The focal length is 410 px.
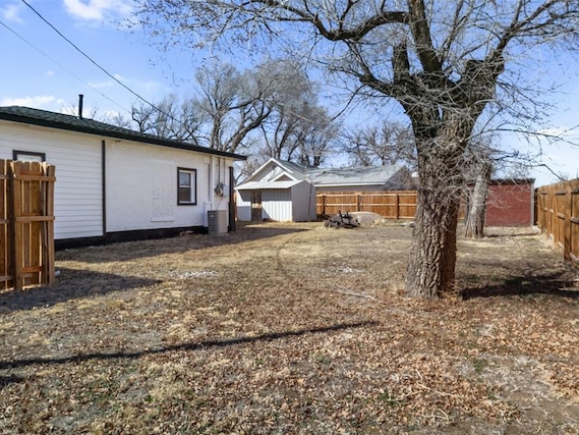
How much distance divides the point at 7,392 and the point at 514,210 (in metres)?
19.0

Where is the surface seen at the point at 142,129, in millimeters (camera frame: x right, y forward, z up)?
(-12727, 35812, 7609)

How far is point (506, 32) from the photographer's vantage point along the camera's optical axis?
4657mm

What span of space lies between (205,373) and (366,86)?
154 inches

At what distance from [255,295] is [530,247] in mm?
8623

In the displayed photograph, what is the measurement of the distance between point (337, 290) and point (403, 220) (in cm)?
1818

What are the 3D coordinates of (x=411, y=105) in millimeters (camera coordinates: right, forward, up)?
(1411, 4693, 1291)

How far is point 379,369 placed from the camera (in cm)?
314

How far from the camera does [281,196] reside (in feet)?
74.3

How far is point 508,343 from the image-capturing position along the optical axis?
3.69 meters

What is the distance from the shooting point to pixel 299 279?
6.42m

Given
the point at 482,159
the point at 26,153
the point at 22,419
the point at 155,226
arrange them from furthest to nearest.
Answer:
the point at 155,226 > the point at 26,153 > the point at 482,159 > the point at 22,419

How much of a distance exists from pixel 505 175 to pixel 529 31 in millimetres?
1708

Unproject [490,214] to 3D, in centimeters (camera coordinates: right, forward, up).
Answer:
(888, 1785, 13)

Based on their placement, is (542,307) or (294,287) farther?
(294,287)

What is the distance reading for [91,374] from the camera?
301cm

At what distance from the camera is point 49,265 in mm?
5922

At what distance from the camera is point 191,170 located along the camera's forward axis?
44.8 feet

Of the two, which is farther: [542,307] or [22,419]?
[542,307]

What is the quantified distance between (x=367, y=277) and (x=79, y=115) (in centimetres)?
1093

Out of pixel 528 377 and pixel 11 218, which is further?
pixel 11 218

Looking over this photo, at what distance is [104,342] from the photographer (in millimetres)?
3643

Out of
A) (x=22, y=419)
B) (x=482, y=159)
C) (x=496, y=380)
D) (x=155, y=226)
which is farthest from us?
(x=155, y=226)
